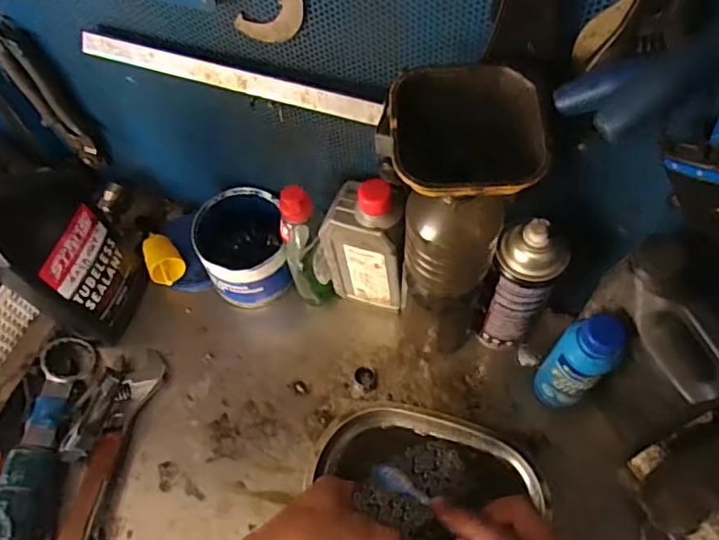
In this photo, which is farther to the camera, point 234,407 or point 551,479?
point 234,407

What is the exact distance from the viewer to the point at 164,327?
0.66m

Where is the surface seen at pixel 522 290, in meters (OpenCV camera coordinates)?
(0.142, 0.018, 0.489)

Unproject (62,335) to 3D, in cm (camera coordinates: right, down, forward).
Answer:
(-32.6, 7.2, 62.9)

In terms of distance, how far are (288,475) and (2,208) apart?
34.6cm

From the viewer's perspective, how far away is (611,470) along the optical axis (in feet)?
1.77

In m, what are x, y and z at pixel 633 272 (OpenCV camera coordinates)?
(0.219, 0.002, 0.445)

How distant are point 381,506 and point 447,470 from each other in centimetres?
7.5

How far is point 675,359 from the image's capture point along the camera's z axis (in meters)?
0.43

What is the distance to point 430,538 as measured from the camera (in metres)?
0.52

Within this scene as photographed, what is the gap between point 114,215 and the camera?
0.72 m

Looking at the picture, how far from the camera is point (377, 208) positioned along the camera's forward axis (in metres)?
0.49

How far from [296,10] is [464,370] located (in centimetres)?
37.9

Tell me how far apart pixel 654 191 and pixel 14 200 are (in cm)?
53.4

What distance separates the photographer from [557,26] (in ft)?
1.19

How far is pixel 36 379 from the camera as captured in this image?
60.6 cm

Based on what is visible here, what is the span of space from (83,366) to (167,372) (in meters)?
0.10

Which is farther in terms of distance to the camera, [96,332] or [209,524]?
[96,332]

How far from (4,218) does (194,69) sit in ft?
0.67

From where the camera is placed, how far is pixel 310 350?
0.62 m

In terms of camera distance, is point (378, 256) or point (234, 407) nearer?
point (378, 256)
